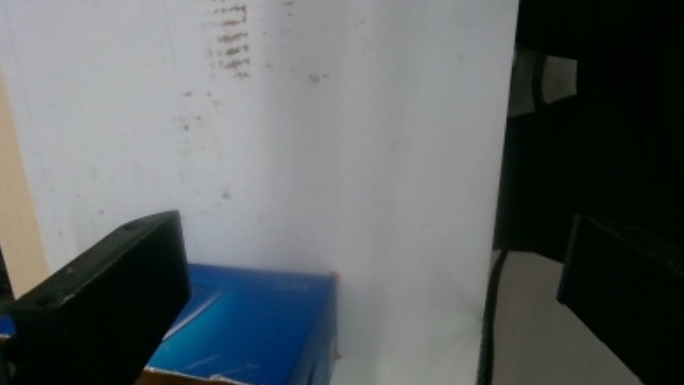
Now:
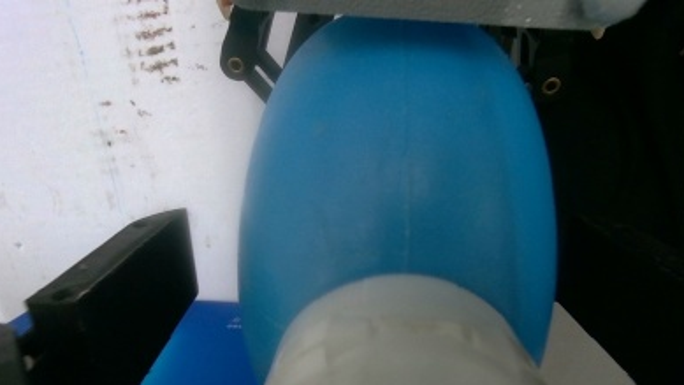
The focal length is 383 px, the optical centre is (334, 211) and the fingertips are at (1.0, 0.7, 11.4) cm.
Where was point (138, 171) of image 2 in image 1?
[207, 152]
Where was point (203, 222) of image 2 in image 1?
[258, 199]
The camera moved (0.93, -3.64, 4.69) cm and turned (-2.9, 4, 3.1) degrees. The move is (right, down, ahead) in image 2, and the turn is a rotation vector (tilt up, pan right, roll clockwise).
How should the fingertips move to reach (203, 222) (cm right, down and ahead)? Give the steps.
In image 1: (258, 199)
Lens distortion: small
Corrected for the turn = (258, 199) rotated by (2.9, -4, -3.1) degrees = (228, 184)
Shift in y = 184 - 222 = -38 px
Pixels from centre = 184 - 211 = -27 px
Depth = (focal length * move down - pixels from centre * move ahead) / shift = (383 * (-3.64) - (-27) * 4.69) / (-38) = (-1394.12 - (-126.63)) / (-38) = -1267.49 / (-38) = 33.4 cm
Right of the camera = (x - centre x) * depth / focal length = (203 - 334) * 33.4 / 383 = -11.4 cm
Down from the camera = (y - centre y) * depth / focal length = (222 - 211) * 33.4 / 383 = 1.0 cm
From the fingertips = (right, down, depth) - fingertips = (-11.4, 1.0, 33.4) - (1.0, 0.7, 11.4) = (-12.4, 0.3, 22.0) cm
Would closing now pinch that exact spot? no
